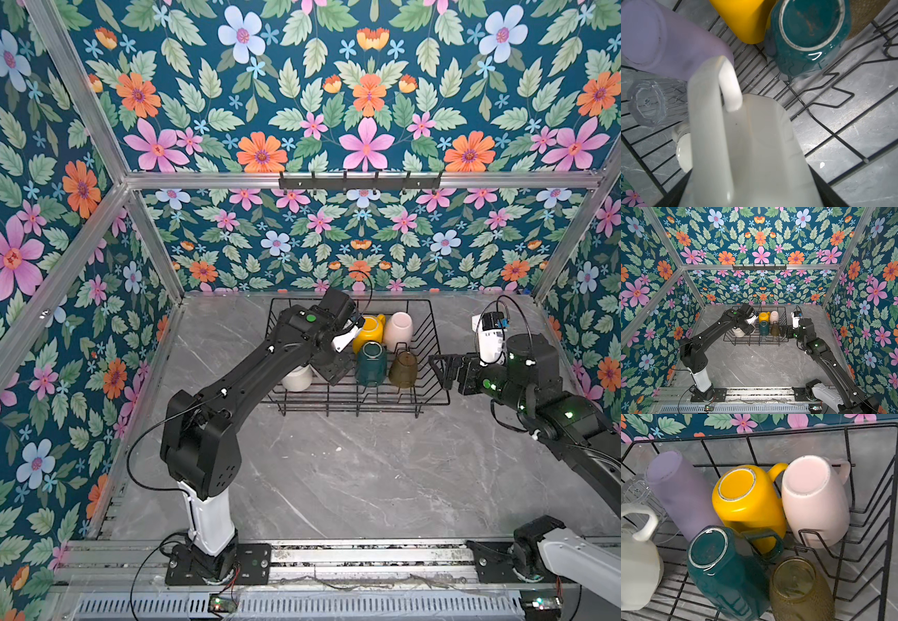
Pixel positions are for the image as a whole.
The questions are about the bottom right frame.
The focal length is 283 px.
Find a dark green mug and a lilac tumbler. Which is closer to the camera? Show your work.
Dark green mug: at (723, 577), depth: about 29.2 cm
Lilac tumbler: at (675, 490), depth: about 37.5 cm
Depths: 29.2 < 37.5
Answer: dark green mug
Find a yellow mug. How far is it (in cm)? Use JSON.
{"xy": [745, 502], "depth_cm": 33.6}
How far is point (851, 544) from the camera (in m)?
0.399
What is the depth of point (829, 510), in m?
0.322
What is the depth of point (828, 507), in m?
0.319
